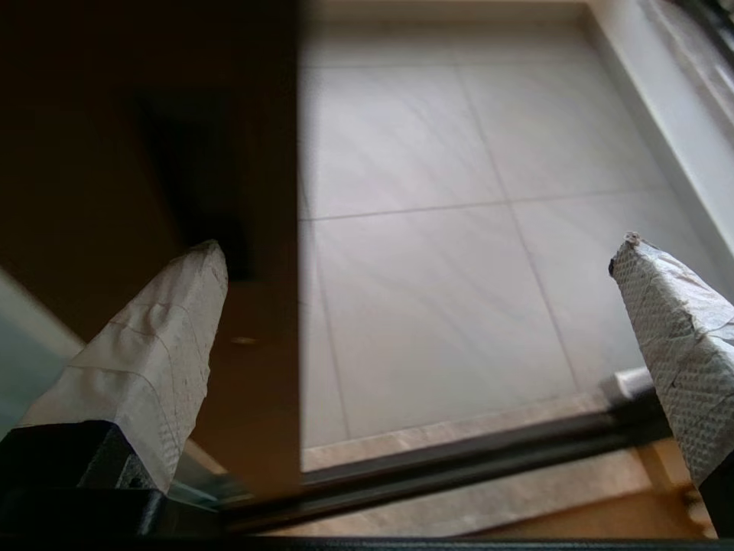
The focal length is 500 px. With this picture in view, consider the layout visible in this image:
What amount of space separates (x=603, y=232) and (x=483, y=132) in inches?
19.08

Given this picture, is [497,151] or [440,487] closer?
[440,487]

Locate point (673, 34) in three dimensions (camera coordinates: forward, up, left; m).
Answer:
(1.491, 0.734, -0.933)

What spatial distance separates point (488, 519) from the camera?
1.036m

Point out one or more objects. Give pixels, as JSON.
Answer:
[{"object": "brown stile", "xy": [264, 305]}]

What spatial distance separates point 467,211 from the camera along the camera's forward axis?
4.750 ft

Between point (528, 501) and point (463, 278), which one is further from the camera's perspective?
point (463, 278)

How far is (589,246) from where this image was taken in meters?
1.449

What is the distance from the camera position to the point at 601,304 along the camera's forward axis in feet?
4.468

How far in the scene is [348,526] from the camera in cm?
99.3

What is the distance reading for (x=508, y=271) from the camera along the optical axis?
1373 mm

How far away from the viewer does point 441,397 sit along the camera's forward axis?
3.915 ft

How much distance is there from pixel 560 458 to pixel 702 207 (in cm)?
93.3

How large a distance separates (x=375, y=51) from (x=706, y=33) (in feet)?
3.371

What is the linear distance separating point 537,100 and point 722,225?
0.700 m

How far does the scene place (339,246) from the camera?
1.344m

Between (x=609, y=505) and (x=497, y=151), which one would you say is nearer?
(x=609, y=505)

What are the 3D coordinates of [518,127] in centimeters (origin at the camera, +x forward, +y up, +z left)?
(162.5, 48.4, -49.4)
